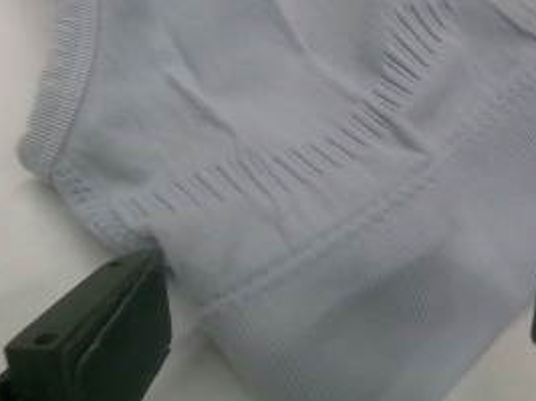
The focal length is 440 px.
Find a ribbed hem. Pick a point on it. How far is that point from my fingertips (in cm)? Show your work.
Where the fingertips would meet: at (345, 271), depth ≈ 11.4 cm
Ribbed hem: at (63, 75), depth ≈ 12.5 cm
Ahead = object depth - fingertip depth = 12.5 - 11.4 = 1.1 cm
Right of the fingertips ≈ -8.0 cm
Down from the fingertips ≈ -5.6 cm
Distance = √(ahead² + right² + down²) = √(1.1² + (-8.0)² + (-5.6)²) = 9.8 cm
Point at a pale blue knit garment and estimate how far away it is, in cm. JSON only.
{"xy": [353, 150], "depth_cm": 14.8}
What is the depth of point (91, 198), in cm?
11.8
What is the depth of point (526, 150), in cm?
17.4
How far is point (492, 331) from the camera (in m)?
0.152
